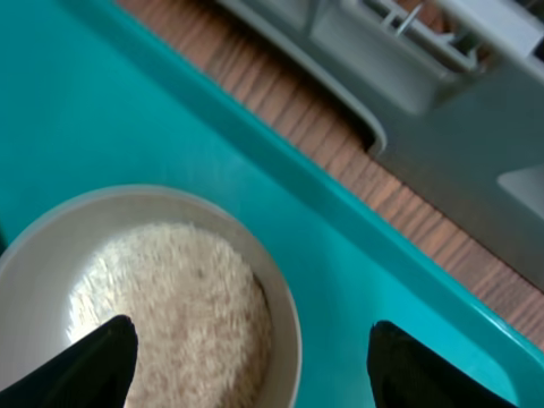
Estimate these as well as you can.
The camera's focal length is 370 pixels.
Prompt: Operator question: is the teal serving tray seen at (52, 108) to the gripper's left in this view?
Response: Yep

Prompt: What planar move lines the claw up with the bowl seen at (22, 338), no forward motion?
Response: Left: 9.4 cm and down: 4.2 cm

Prompt: Tell me whether the teal serving tray is above or below the gripper axis in the wrist view, and how far.
Response: Up: 3.5 cm

Prompt: How much distance separates the camera from the bowl seen at (22, 338)?
Response: 14.9 cm

